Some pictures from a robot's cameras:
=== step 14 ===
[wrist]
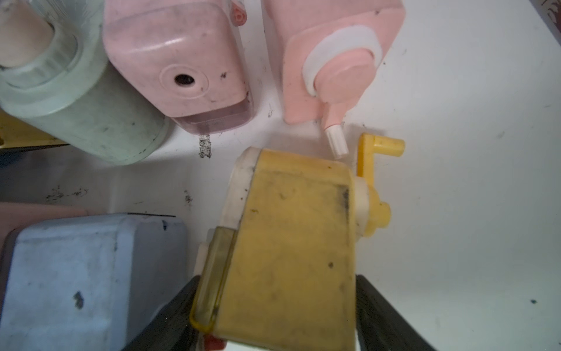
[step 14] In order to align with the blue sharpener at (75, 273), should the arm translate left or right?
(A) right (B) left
(B)
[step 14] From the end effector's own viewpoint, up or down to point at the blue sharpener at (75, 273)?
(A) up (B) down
(A)
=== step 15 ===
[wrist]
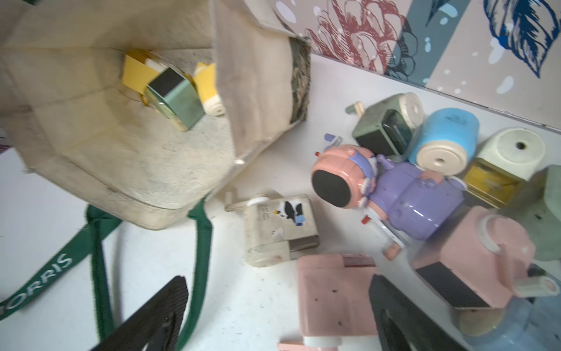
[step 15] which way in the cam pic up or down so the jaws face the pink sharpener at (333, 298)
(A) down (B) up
(A)
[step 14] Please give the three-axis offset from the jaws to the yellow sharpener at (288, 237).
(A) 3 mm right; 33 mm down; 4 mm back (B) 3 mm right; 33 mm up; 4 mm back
(B)
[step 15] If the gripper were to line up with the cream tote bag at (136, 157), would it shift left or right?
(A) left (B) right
(A)
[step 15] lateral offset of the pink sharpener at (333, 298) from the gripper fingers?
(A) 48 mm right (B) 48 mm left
(A)
